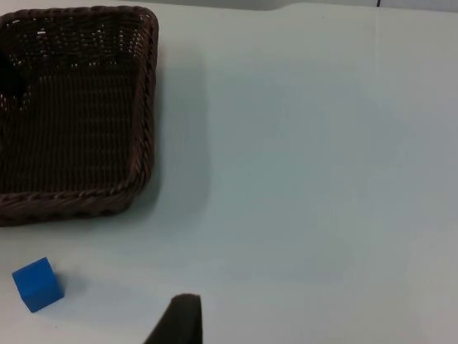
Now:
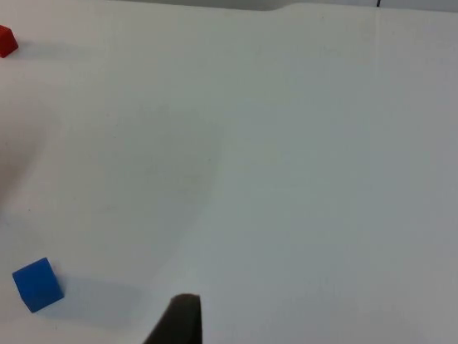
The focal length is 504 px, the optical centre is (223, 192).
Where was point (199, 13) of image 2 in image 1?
[199, 13]
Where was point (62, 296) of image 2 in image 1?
[62, 295]
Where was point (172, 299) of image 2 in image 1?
[172, 299]
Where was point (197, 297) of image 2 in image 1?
[198, 297]
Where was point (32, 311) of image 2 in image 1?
[32, 311]
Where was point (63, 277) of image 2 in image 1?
[63, 276]
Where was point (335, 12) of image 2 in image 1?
[335, 12]
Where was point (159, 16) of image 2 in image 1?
[159, 16]
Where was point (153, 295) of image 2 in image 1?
[153, 295]
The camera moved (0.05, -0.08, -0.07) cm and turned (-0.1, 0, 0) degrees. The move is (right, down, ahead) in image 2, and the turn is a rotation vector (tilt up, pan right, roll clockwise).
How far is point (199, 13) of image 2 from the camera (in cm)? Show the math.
In image 1: (199, 13)
Lens distortion: small
With the camera's turn undone = (199, 13) rotated by (0.1, 0, 0) degrees = (199, 12)
Disparity in y = 12 - 13 = -1 px, too small to triangulate
Estimated depth: about 71.7 cm
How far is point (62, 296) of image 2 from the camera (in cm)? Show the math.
In image 1: (62, 295)
Lens distortion: small
With the camera's turn undone = (62, 295) rotated by (0.1, 0, 0) degrees = (62, 294)
Disparity in y = 294 - 296 = -2 px, too small to triangulate
Estimated depth: about 42.9 cm
